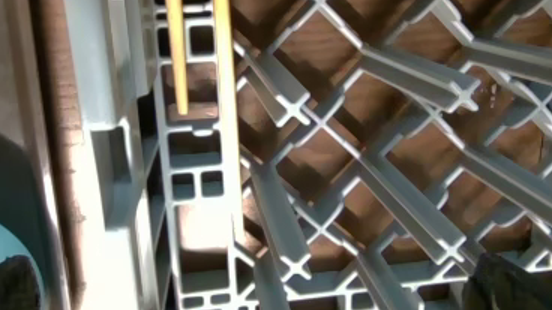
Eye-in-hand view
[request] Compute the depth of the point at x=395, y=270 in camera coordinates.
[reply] I'd estimate 27.5 centimeters.
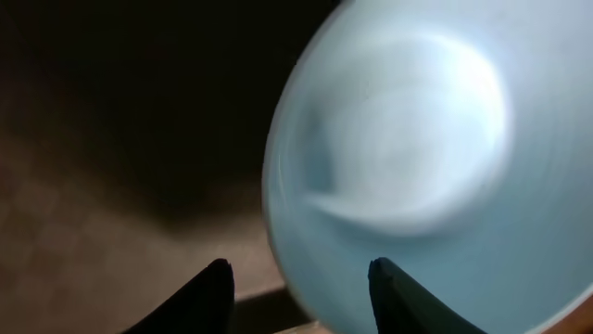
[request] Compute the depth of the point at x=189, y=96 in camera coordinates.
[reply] I'd estimate 10.8 centimeters.
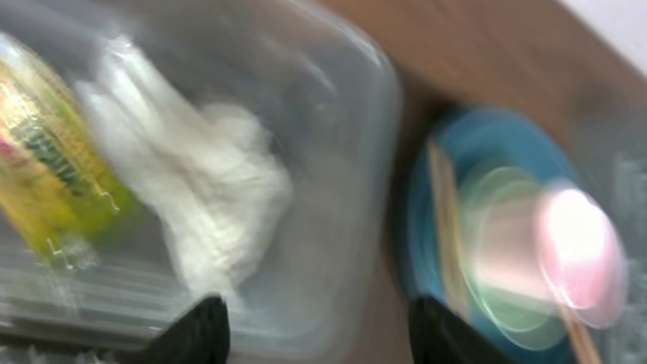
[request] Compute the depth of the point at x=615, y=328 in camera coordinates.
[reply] I'd estimate 34.5 centimeters.
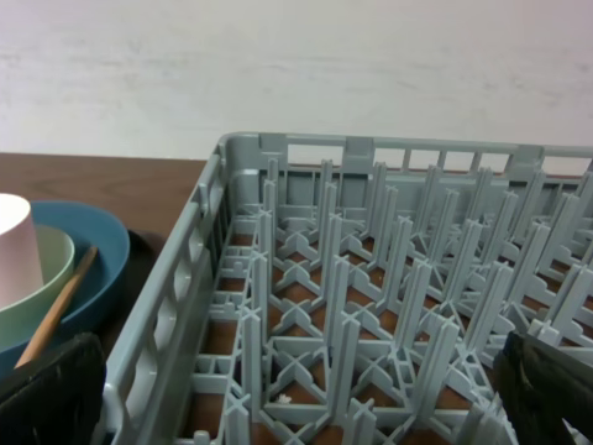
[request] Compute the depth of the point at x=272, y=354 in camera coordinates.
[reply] I'd estimate 27.8 centimeters.
